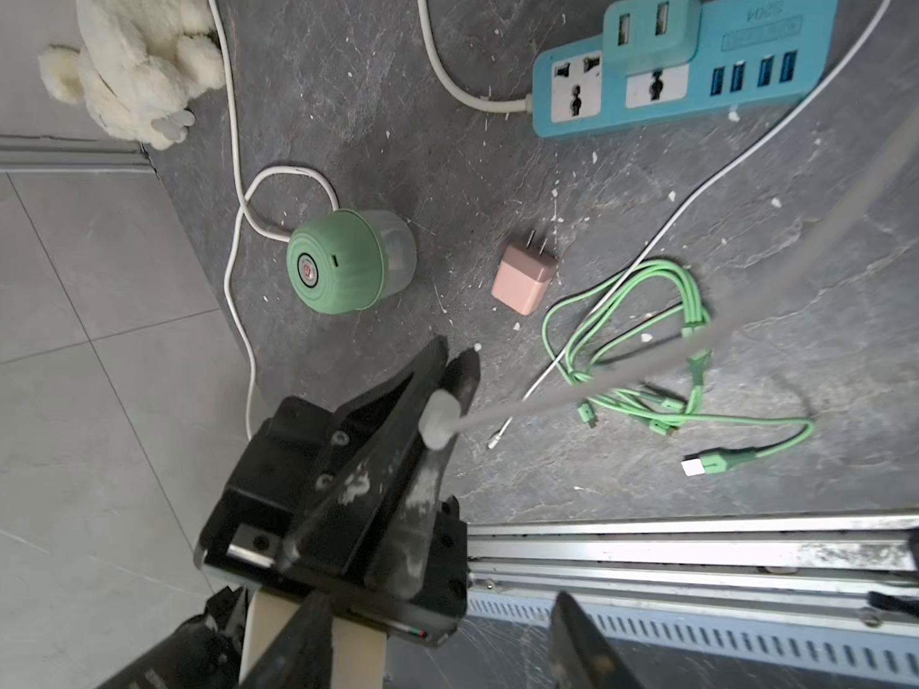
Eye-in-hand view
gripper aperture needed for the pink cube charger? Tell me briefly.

The pink cube charger measures 4 cm across.

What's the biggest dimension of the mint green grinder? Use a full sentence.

A ruler laid along the mint green grinder would read about 12 cm.

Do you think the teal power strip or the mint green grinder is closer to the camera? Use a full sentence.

In the comparison between the teal power strip and the mint green grinder, the closer to the camera is the teal power strip.

